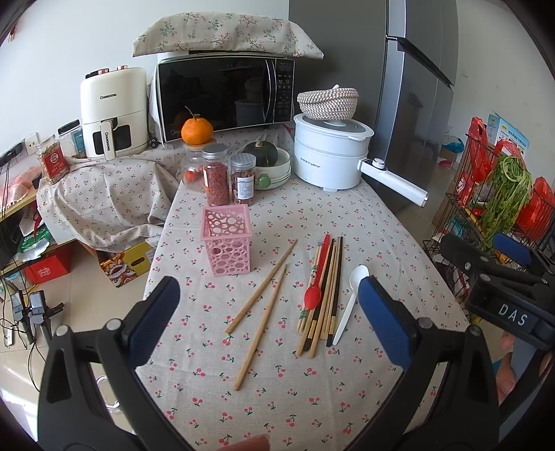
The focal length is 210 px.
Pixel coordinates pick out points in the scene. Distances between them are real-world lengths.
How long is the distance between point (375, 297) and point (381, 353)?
254mm

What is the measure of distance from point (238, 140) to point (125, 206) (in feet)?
1.456

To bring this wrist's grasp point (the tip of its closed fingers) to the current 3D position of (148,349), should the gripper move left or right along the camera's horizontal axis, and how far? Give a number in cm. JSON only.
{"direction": "left", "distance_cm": 5.0}

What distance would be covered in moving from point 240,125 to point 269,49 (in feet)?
0.896

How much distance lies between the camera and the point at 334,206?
0.535 m

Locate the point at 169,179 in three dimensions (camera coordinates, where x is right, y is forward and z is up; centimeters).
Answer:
(-31.3, 62.2, 12.4)

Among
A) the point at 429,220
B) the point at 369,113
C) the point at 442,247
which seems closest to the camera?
the point at 442,247

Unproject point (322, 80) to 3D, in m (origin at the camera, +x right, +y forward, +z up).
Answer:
(0.220, 0.713, 0.555)

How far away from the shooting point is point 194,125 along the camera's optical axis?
469 mm

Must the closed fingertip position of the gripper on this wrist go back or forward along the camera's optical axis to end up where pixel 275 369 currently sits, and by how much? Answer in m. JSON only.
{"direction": "forward", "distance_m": 0.104}

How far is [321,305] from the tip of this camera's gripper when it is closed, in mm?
228

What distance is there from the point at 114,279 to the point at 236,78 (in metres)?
0.784

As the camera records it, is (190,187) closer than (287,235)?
No

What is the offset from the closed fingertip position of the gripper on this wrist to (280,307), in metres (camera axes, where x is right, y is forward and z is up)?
(0.020, 0.186, -0.106)

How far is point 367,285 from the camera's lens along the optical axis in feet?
0.318

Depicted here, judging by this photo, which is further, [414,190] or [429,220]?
[429,220]

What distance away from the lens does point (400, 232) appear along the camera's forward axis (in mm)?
460

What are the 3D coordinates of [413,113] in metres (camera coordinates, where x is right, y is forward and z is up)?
(0.534, 0.582, 0.383)

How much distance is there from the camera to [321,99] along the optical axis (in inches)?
18.61

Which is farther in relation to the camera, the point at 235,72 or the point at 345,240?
the point at 235,72

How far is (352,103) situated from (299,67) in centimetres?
48.3

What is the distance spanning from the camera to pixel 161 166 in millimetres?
598

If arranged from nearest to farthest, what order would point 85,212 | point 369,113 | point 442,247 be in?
point 442,247
point 85,212
point 369,113

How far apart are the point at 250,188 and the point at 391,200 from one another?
0.732 metres

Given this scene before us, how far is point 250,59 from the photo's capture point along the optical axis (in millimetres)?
515

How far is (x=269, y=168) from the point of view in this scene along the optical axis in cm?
51.9

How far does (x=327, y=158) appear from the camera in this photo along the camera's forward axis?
20.34 inches
